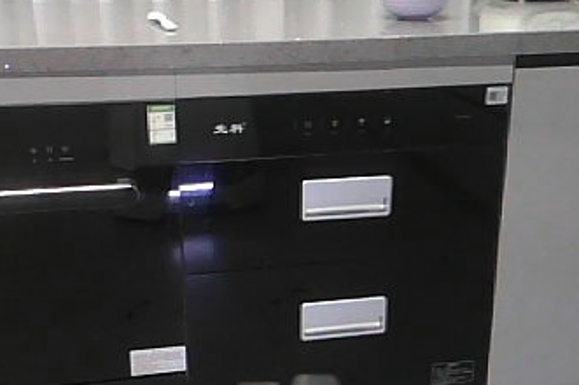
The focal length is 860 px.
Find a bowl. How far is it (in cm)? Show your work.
Position in the image: (406, 0)
Endpoints: (383, 2), (445, 2)
Span in the image = 445 - 383 = 62 px
True span ≈ 11.0 cm
Depth = focal length × true span / span in the image = 860 × 11.0 / 62 = 152.6 cm
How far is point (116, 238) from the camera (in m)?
1.439
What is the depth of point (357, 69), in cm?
142.9
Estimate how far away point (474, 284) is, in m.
1.617
